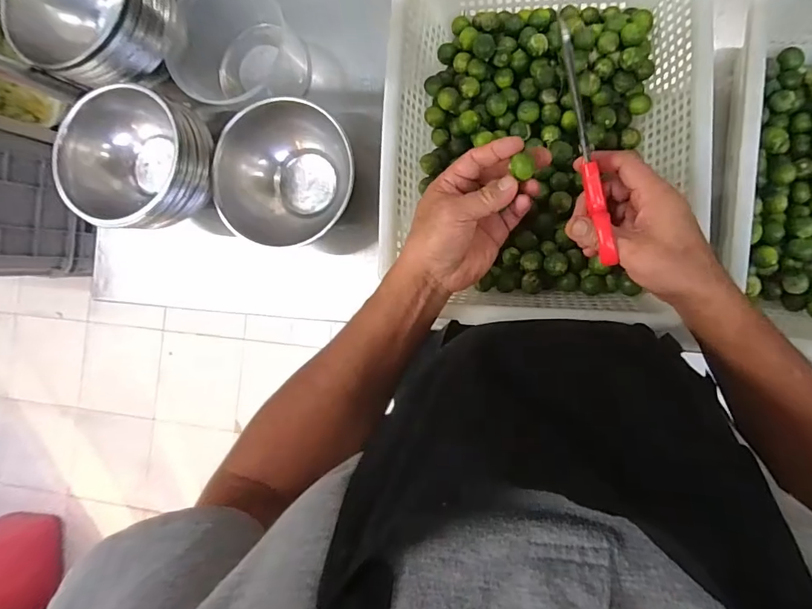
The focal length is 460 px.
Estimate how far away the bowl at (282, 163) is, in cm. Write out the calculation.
Opposite edges: (282, 97), (282, 247)
True span ≈ 18.2 cm
Span in the image = 247 - 97 = 150 px
Distance from the camera = focal length × true span / span in the image = 460 × 18.2 / 150 = 55.8 cm
